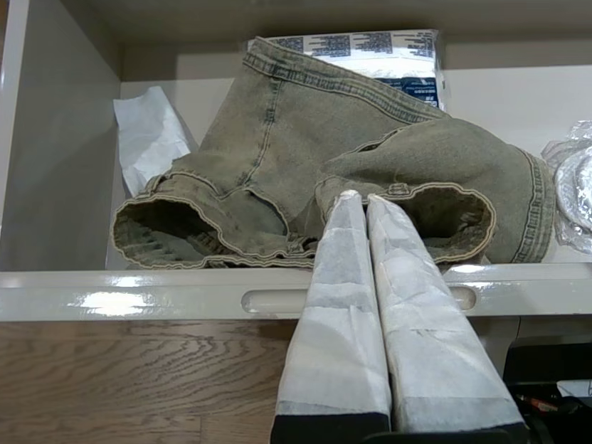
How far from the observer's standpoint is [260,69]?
1.476 ft

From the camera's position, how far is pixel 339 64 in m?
0.47

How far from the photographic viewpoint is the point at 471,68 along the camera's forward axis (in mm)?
500

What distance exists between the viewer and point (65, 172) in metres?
0.42

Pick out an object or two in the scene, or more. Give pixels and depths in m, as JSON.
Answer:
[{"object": "denim", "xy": [307, 151], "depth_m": 0.449}]

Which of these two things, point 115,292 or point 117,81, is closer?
point 115,292

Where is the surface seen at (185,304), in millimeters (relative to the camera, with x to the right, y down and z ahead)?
(-71, 54, 303)

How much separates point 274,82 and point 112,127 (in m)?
0.18

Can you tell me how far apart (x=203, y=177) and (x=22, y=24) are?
175 mm

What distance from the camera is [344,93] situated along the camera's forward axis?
17.73 inches

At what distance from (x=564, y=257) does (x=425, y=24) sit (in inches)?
10.92

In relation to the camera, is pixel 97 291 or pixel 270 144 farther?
pixel 270 144

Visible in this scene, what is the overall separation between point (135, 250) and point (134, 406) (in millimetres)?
611

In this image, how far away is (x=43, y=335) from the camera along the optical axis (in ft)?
2.95

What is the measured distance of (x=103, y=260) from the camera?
1.562 feet

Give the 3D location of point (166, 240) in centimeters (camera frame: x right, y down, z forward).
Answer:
(-9.9, 1.4, 36.7)

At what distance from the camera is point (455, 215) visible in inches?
10.92
